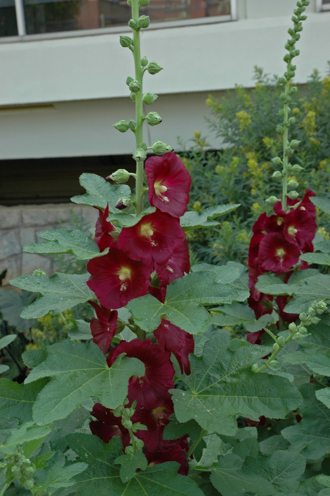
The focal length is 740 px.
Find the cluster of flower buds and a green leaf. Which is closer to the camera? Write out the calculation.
Cluster of flower buds: at (21, 468), depth ≈ 95.0 cm
Green leaf: at (232, 387), depth ≈ 110.6 cm
Compare the depths: 95.0 < 110.6
Answer: cluster of flower buds
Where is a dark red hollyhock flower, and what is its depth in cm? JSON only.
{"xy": [153, 372], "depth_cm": 111.2}
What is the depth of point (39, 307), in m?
1.128
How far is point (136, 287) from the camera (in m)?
1.101
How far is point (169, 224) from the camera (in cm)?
109.4
